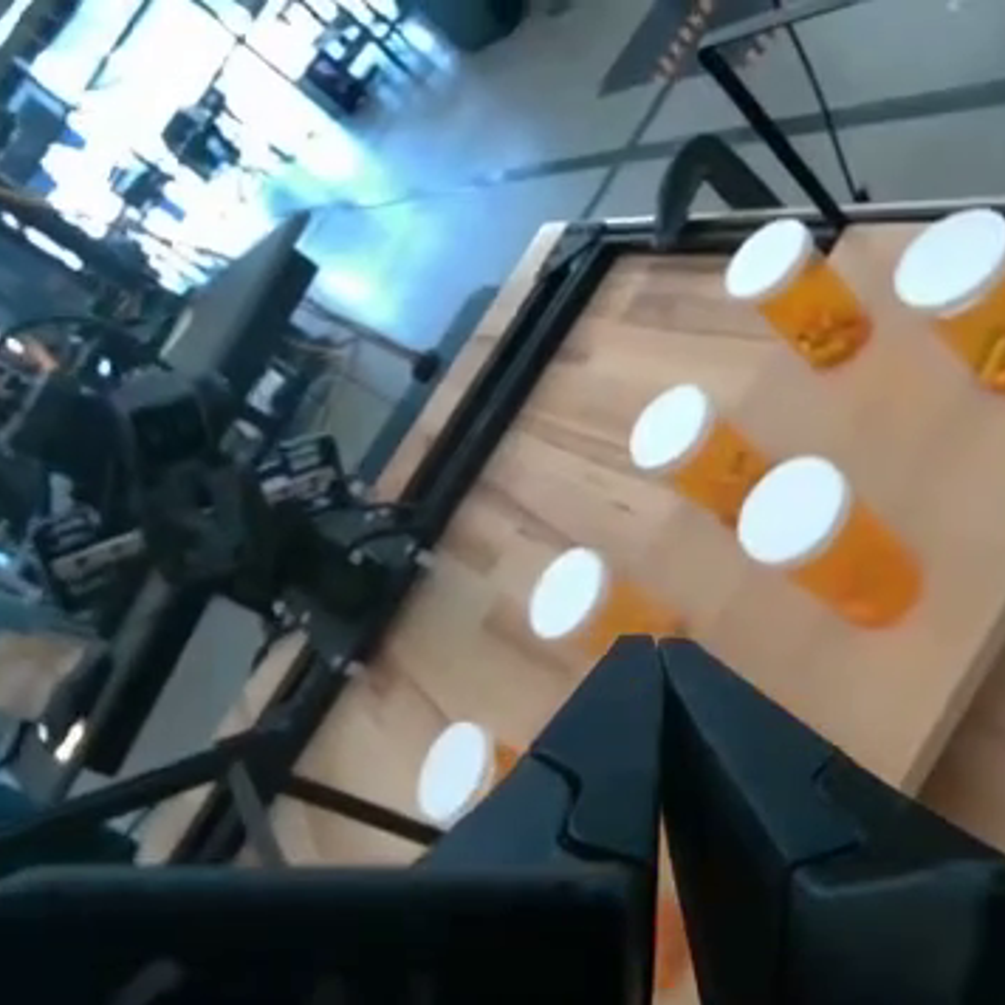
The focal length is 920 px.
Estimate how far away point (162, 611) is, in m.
1.064
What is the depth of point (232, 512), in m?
0.549
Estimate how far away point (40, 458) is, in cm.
57.4
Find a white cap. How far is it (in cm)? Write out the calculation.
Pixel: (958, 258)
Edge pixels: (911, 305), (1000, 215)
Apparent span = √((1000 - 911)² + (305 - 215)²) = 127 px
Real span ≈ 4.5 cm
Distance = focal length · real span / apparent span = 920 · 4.5 / 127 = 32.6 cm
